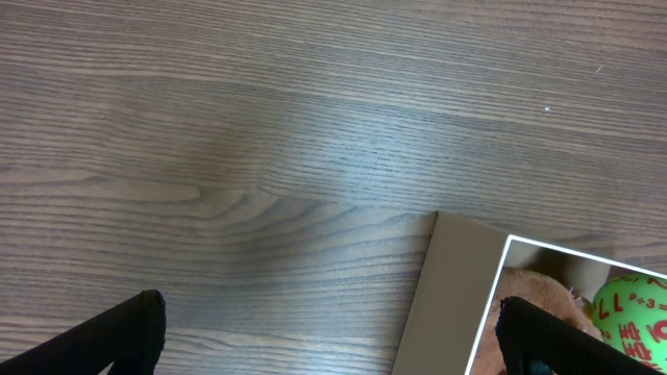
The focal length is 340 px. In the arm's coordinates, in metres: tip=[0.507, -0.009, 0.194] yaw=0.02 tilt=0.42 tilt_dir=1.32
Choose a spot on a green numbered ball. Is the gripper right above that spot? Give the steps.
Green numbered ball: at (631, 300)
Where the gripper would land: (306, 214)
Offset right in the picture: about 0.217 m
Offset up in the picture: about -0.049 m
Picture right, in the arm's axes = (cos(yaw), sin(yaw)) = (cos(0.02), sin(0.02)) = (1.000, 0.020)
Picture up, in the arm's axes = (-sin(yaw), cos(yaw)) = (-0.020, 1.000)
Move = offset right * picture right + offset up * picture up = 0.217 * (1.000, 0.020) + (-0.049) * (-0.020, 1.000) = (0.218, -0.045) m
Goal = tip + move = (0.507, -0.009) + (0.218, -0.045) = (0.725, -0.054) m
Distance to move = sqrt(0.218^2 + (-0.045)^2) = 0.223 m
Lined up (within 0.02 m)? 0.223 >= 0.02, so no
